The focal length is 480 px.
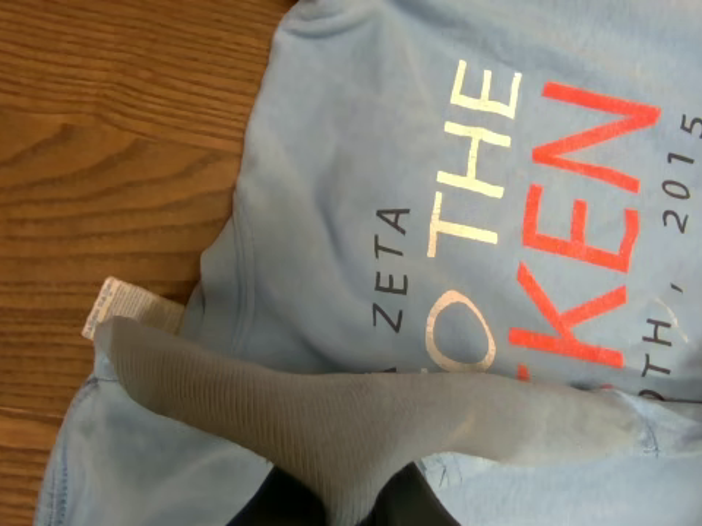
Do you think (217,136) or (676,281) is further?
(676,281)

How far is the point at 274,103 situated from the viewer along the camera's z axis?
21.3 cm

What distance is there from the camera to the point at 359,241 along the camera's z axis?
8.33 inches

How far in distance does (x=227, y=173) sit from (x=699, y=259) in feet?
0.757

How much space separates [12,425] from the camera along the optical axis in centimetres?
18.7

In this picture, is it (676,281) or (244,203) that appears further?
(676,281)

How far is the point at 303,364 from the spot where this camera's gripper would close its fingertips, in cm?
10.7

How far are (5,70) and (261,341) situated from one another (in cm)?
15.8

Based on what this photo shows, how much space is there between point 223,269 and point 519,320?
13.4cm

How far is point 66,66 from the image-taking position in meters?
0.203

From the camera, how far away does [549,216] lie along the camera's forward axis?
22.4 centimetres

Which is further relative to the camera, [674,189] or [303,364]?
[674,189]

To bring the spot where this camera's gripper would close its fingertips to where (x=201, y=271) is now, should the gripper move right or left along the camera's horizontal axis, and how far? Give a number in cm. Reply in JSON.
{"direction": "left", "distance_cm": 6.2}

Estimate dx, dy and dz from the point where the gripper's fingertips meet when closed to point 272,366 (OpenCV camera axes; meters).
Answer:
(-0.031, 0.009, 0.102)

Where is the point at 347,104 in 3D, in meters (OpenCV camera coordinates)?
(-0.002, -0.072, 0.217)

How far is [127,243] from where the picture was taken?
0.199m

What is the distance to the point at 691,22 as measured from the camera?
24.5cm

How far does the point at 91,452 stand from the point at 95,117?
5.35 inches

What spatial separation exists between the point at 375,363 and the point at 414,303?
32 millimetres

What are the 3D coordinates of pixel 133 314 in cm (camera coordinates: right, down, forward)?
(-9.0, 2.2, 19.7)

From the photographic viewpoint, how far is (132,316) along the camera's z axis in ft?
0.646

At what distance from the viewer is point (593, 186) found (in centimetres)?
22.9

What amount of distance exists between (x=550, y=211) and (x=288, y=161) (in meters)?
0.125

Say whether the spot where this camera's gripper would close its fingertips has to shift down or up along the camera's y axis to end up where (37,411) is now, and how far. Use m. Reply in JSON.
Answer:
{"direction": "down", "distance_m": 0.026}

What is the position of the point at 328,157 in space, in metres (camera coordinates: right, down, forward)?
(-0.010, -0.048, 0.214)
